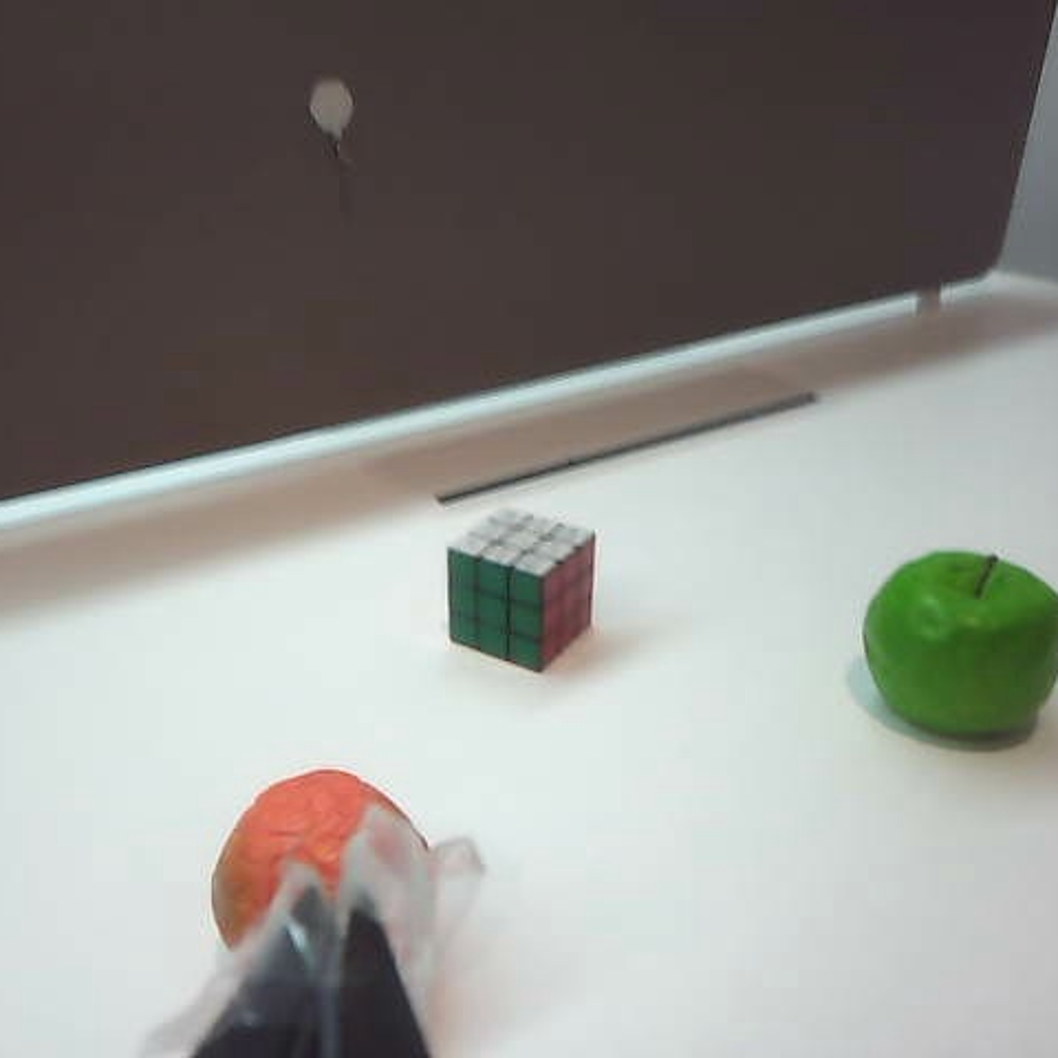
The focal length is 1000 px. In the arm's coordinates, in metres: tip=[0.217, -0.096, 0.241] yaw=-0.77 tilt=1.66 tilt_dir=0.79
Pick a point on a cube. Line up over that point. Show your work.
Cube: pixel (521, 567)
Going straight down, the gripper lands: below the picture
Error right in the picture ≈ 0.041 m
Error up in the picture ≈ 0.370 m
Picture right, in the arm's axes = (cos(yaw), sin(yaw)) = (cos(-0.77), sin(-0.77)) = (0.718, -0.696)
Picture up, in the arm's axes = (-sin(yaw), cos(yaw)) = (0.696, 0.718)
Move = error right * picture right + error up * picture up = 0.041 * (0.718, -0.696) + 0.370 * (0.696, 0.718) = (0.287, 0.237) m
Goal = tip + move = (0.217, -0.096) + (0.287, 0.237) = (0.504, 0.141) m
Distance to move = sqrt(0.287^2 + 0.237^2) = 0.372 m
Already lined up (within 0.02 m)? 0.372 >= 0.02, so no
